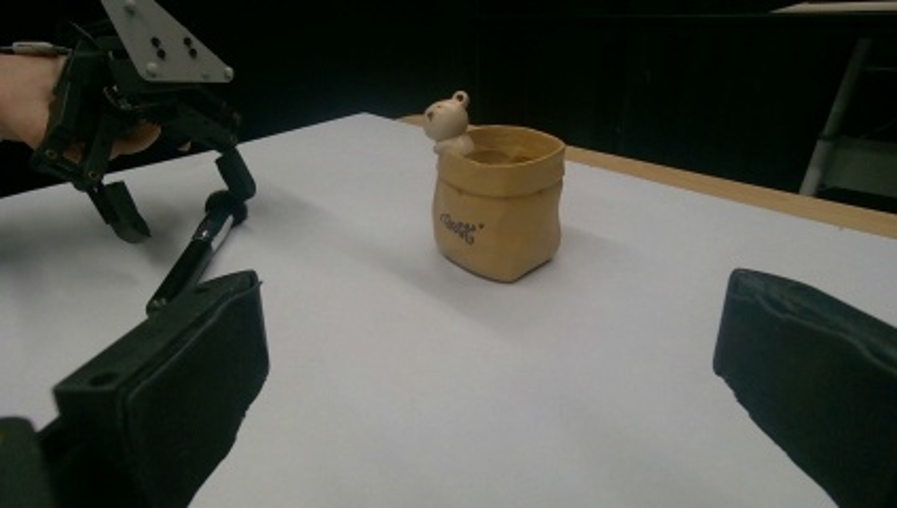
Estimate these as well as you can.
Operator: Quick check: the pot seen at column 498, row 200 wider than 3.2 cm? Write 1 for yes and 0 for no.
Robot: 1
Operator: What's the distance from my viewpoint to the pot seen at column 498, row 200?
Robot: 25.8 cm.
